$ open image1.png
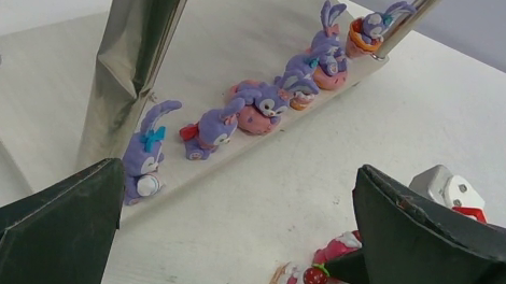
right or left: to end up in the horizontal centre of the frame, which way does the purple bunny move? Right.
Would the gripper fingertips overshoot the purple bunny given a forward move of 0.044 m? No.
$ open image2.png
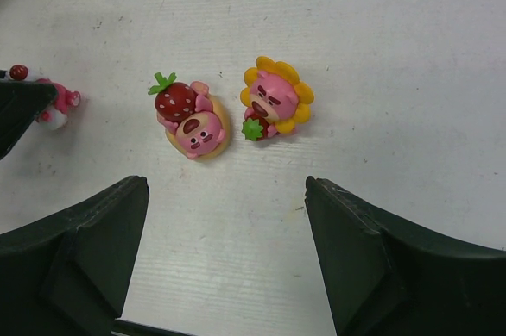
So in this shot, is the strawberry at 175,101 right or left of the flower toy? Left.
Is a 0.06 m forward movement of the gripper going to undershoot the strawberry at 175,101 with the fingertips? Yes.
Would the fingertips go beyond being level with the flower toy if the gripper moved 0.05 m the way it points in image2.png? No.
